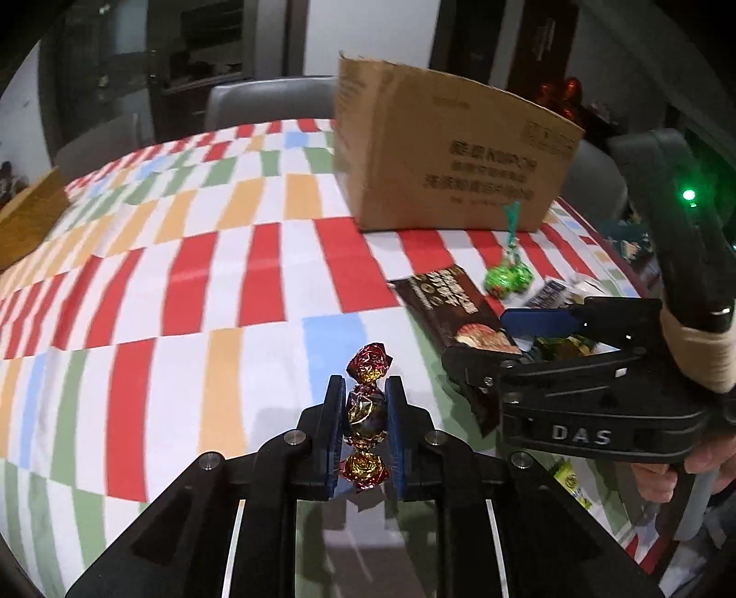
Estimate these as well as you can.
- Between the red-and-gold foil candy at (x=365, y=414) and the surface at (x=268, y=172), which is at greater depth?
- The surface at (x=268, y=172), I'd say.
